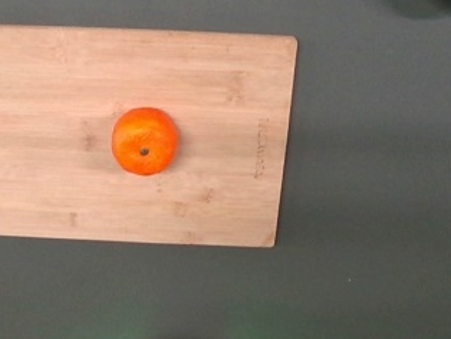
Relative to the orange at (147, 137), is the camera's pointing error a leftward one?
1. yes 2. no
2.
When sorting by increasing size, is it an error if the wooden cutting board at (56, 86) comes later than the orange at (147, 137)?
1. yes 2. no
2.
